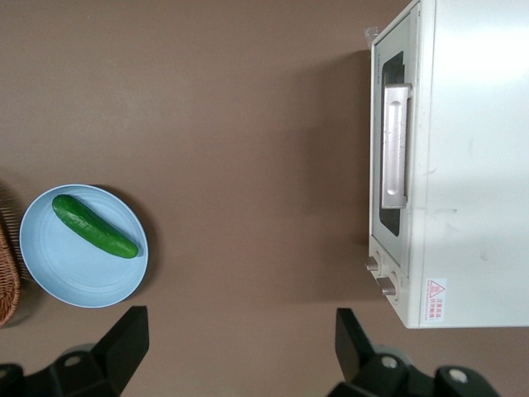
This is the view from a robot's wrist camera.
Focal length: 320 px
Prompt: Looking at the wrist feed, should the fingers be moved up or down to point at the silver handle seen at [397, 94]?
Response: up

Prompt: how much left or right till im lined up with the silver handle seen at [397, 94]
Response: right by 0.145 meters

Prompt: Can you tell how far the silver handle seen at [397, 94] is from the camera?
Response: roughly 0.332 meters

